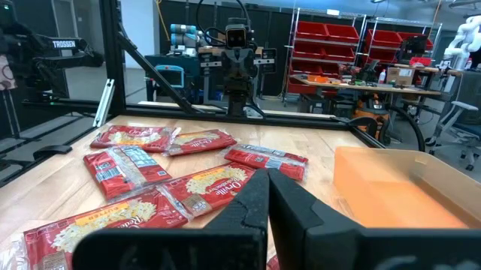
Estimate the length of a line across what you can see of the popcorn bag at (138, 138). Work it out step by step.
True size ≈ 16.7 cm
Opposite edges: (96, 137), (172, 139)
Apparent size = √((172 − 96)² + (139 − 137)²) = 76 px
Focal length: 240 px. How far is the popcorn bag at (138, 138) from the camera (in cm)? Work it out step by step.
Depth = focal length × true size ÷ apparent size = 240 × 16.7 ÷ 76 = 52.7 cm
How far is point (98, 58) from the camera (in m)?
0.811
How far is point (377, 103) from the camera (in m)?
3.025
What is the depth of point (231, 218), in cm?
6.2
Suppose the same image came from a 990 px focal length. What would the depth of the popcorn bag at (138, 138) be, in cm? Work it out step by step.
Depth = focal length × true size ÷ apparent size = 990 × 16.7 ÷ 76 = 217.5 cm
